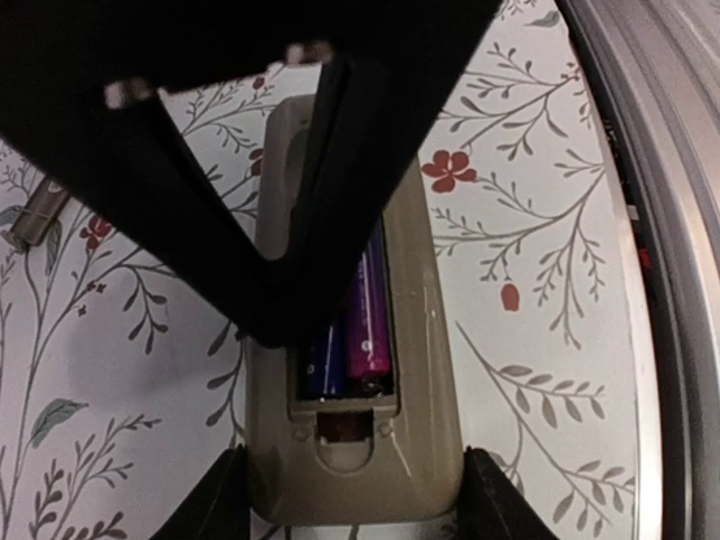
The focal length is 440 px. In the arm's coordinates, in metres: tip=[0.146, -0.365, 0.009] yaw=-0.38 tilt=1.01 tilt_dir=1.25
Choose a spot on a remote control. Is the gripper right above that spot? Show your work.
Remote control: pixel (356, 467)
Spot straight below the gripper: (353, 470)
Error right in the image ≈ 0.002 m
Error up in the image ≈ 0.000 m
Image right, in the arm's axes = (cos(yaw), sin(yaw)) = (cos(-0.38), sin(-0.38)) = (0.929, -0.371)
Image up, in the arm's axes = (-sin(yaw), cos(yaw)) = (0.371, 0.929)
Move = error right × image right + error up × image up = 0.002 × (0.929, -0.371) + 0.000 × (0.371, 0.929) = (0.002, -0.001) m
Goal = tip + move = (0.146, -0.365) + (0.002, -0.001) = (0.148, -0.366) m
Length of the move = √(0.002² + (-0.001)²) = 0.002 m
Lined up (within 0.02 m)? 0.002 < 0.02, so yes
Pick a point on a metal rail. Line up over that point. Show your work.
Metal rail: pixel (681, 201)
Spot straight below the gripper: (353, 470)
Error right in the image ≈ 0.118 m
Error up in the image ≈ 0.076 m
Image right, in the arm's axes = (cos(yaw), sin(yaw)) = (cos(-0.38), sin(-0.38)) = (0.929, -0.371)
Image up, in the arm's axes = (-sin(yaw), cos(yaw)) = (0.371, 0.929)
Move = error right × image right + error up × image up = 0.118 × (0.929, -0.371) + 0.076 × (0.371, 0.929) = (0.138, 0.027) m
Goal = tip + move = (0.146, -0.365) + (0.138, 0.027) = (0.284, -0.338) m
Length of the move = √(0.138² + 0.027²) = 0.141 m
Already lined up (within 0.02 m)? 0.141 ≥ 0.02, so no
